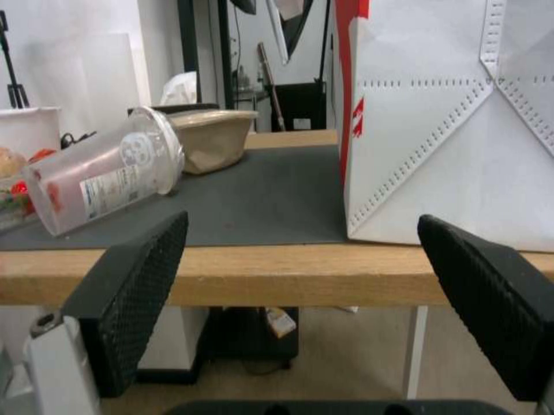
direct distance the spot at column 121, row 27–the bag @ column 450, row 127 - 0.866 m.
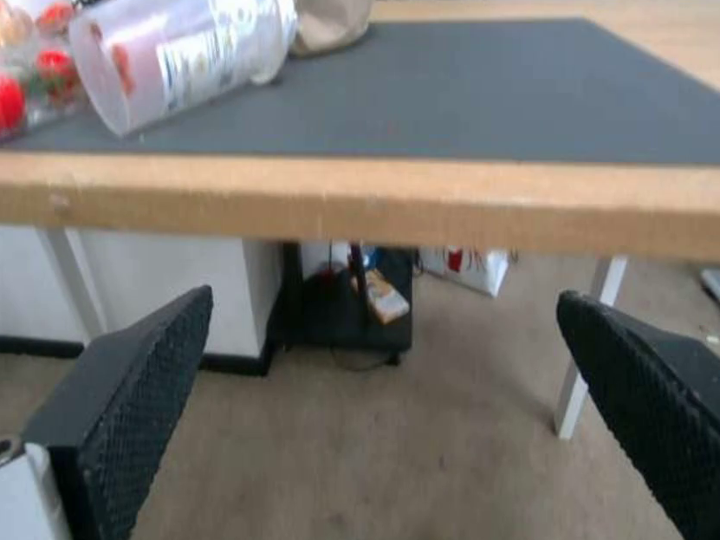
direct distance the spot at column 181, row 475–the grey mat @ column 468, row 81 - 0.908 m.
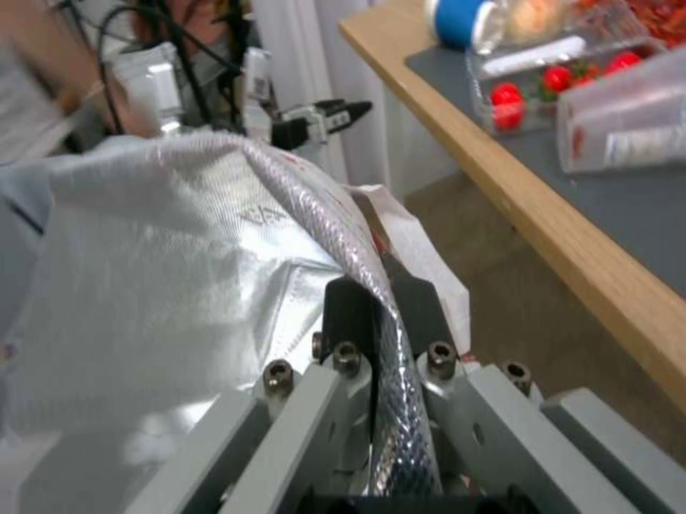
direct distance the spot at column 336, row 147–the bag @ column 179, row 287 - 1.158 m.
